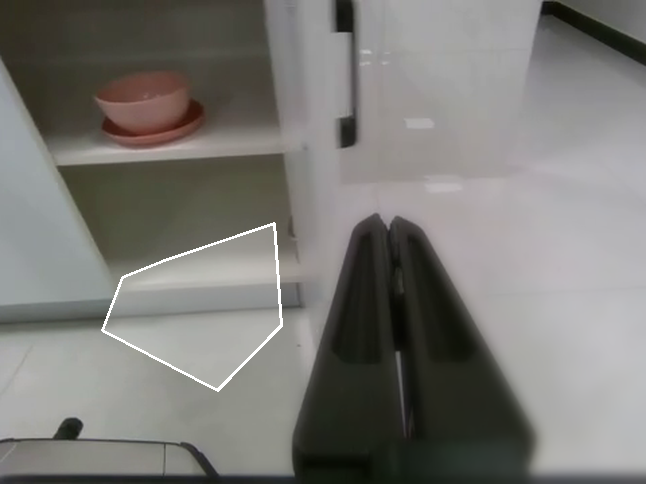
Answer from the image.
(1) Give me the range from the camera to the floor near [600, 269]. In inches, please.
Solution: It's about 39.0 inches away.
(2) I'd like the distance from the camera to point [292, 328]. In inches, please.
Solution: About 36.2 inches.
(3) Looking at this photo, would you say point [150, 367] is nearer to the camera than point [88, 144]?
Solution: no
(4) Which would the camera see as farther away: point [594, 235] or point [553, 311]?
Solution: point [594, 235]
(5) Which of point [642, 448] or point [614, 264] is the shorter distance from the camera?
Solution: It looks like point [642, 448] is nearer.
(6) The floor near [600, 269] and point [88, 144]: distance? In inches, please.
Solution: 43.4 inches or so.
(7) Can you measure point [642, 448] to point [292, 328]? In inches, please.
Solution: Estimated: 26.0 inches.
